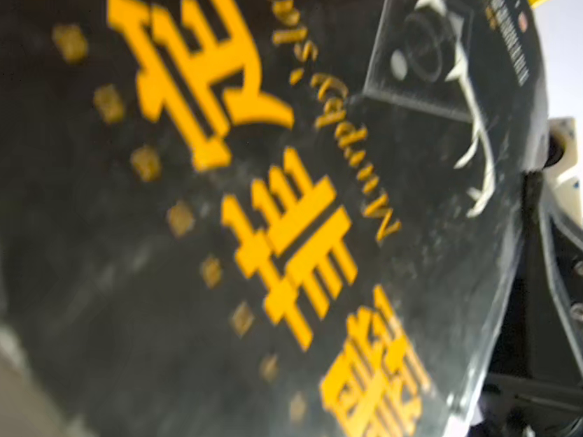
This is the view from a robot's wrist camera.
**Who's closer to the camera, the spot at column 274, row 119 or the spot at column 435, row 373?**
The spot at column 274, row 119

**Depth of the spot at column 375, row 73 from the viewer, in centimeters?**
10cm

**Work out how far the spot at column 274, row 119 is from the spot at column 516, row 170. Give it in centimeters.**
11cm

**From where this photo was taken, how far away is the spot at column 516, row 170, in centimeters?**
15cm

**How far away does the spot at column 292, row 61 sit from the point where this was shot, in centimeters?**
8cm

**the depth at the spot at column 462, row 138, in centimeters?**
12cm

